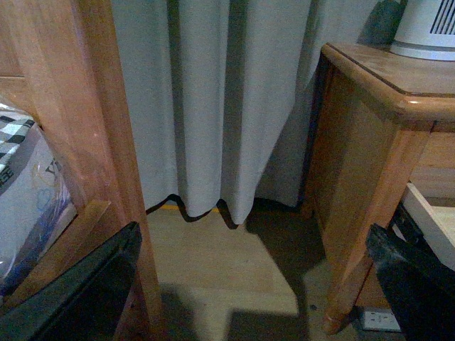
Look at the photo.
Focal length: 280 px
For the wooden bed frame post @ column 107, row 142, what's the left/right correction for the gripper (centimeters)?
13 cm left or so.
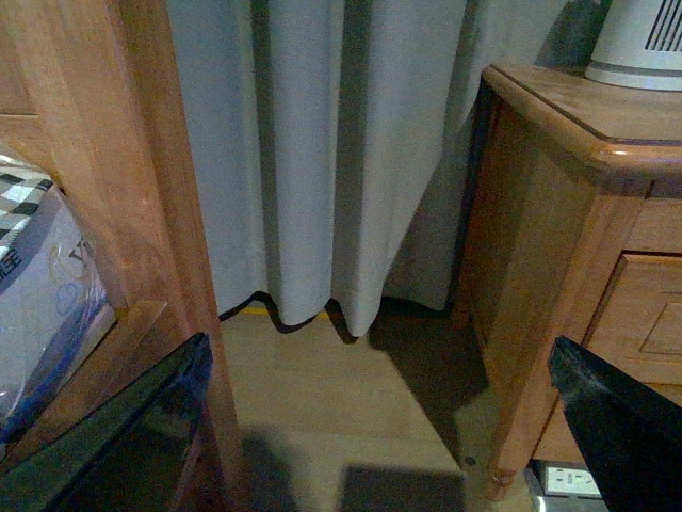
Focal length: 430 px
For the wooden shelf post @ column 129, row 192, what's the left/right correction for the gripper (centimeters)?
15 cm left or so.
